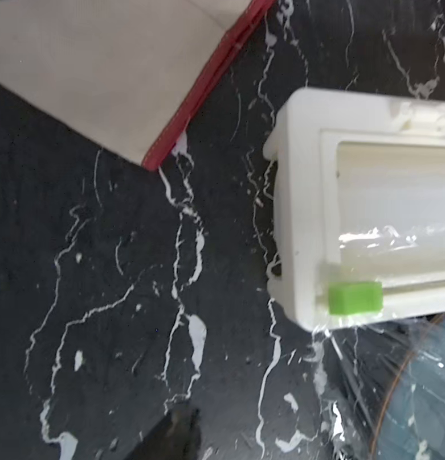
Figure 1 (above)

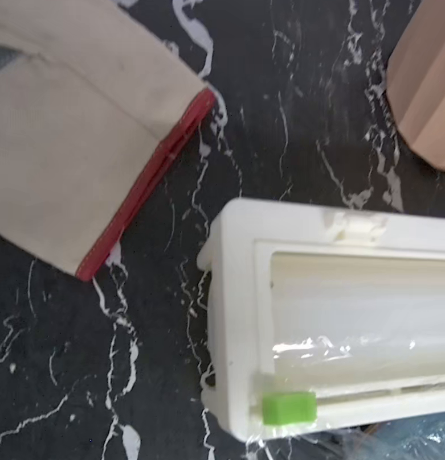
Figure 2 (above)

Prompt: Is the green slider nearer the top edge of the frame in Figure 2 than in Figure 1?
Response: no

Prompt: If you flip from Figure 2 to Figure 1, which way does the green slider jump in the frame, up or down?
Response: up

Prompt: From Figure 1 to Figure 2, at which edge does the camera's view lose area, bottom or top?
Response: bottom

